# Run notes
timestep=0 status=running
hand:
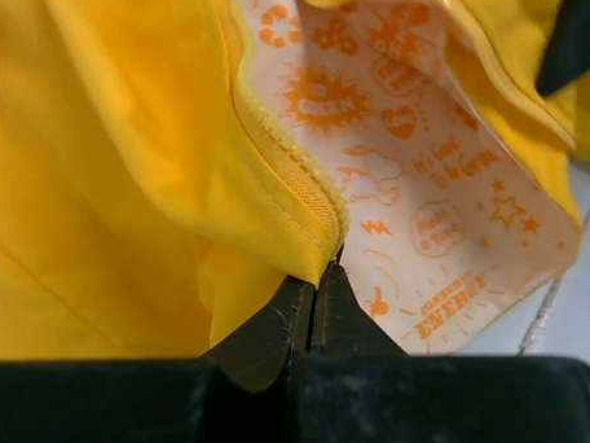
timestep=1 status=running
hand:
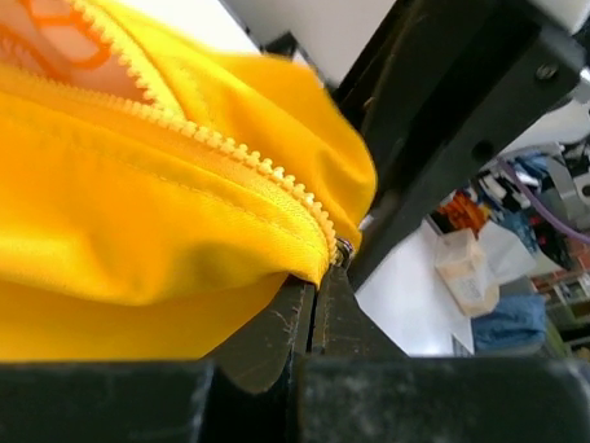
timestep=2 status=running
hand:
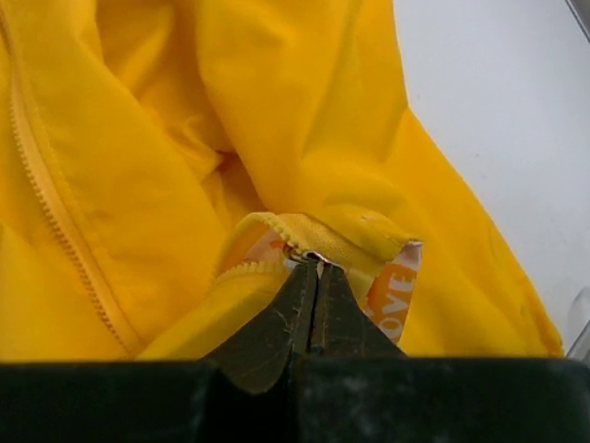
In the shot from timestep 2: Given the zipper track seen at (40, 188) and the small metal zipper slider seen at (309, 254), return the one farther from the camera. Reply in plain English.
The zipper track is further away.
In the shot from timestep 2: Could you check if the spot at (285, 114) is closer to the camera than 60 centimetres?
yes
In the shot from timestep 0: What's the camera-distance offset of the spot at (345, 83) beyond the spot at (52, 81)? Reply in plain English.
Estimated 8.4 centimetres.
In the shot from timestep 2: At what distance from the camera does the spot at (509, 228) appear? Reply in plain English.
Estimated at 42.5 centimetres.
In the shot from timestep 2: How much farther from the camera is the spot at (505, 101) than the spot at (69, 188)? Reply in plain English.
Approximately 19.3 centimetres.
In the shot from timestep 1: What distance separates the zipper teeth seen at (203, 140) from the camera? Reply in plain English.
It's roughly 13.8 centimetres from the lens.
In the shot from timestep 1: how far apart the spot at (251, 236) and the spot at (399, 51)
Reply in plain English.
Around 8.3 centimetres, point to point.
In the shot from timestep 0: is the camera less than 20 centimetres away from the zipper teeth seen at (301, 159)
yes
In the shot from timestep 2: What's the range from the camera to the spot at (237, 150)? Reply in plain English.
Estimated at 29.4 centimetres.
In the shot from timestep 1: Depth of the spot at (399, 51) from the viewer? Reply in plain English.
It's about 16.8 centimetres away.
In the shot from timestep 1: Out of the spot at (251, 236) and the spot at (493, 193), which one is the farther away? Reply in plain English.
The spot at (493, 193) is further.
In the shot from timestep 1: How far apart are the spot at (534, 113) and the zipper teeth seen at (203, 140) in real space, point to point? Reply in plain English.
I'd say 11.1 centimetres.
